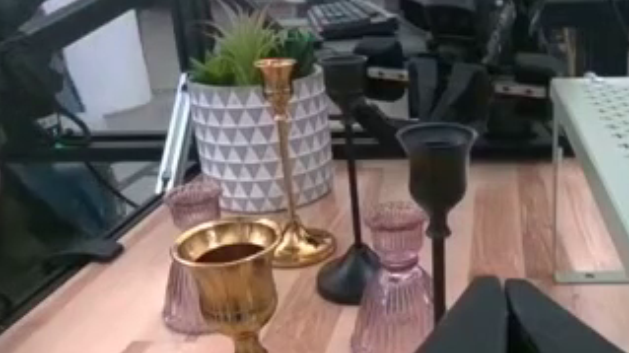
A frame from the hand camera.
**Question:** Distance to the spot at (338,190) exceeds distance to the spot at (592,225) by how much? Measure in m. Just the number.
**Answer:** 0.152

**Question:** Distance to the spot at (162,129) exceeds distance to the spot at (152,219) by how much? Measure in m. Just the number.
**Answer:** 0.229

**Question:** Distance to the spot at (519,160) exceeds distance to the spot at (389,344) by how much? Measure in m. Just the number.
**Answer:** 0.327

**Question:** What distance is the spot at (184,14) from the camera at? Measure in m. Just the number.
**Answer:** 0.759

